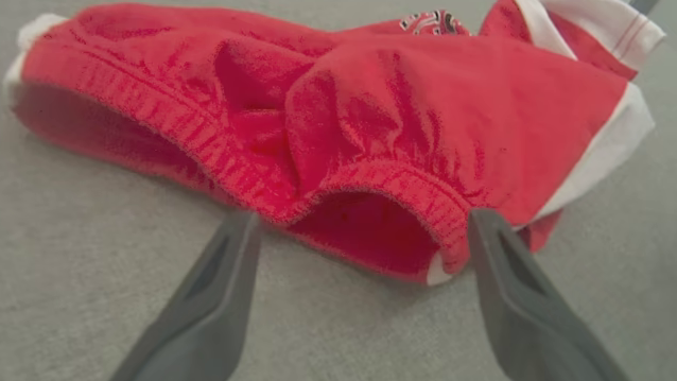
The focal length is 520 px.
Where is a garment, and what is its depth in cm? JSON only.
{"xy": [367, 130], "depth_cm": 18.2}
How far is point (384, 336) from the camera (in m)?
0.194
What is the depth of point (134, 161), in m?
0.200
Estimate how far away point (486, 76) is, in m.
0.189
